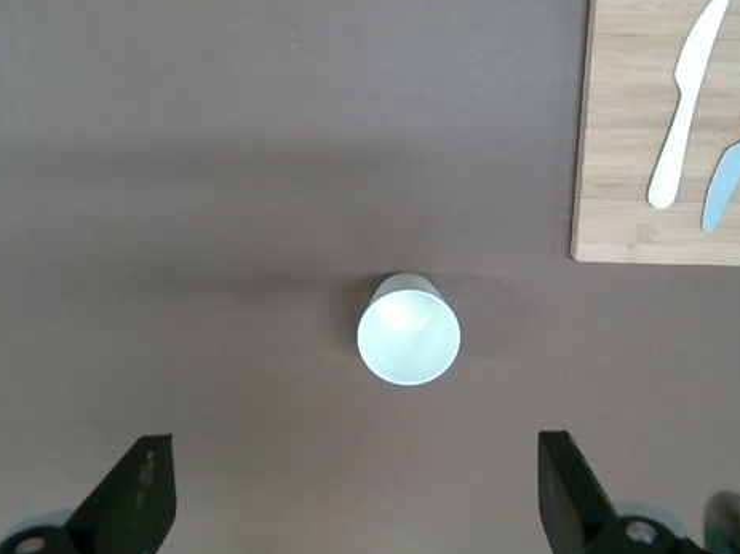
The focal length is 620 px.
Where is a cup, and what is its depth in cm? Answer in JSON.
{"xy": [409, 331], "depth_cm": 53.4}
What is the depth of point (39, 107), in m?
0.510
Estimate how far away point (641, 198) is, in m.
0.519
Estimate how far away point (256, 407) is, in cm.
56.2
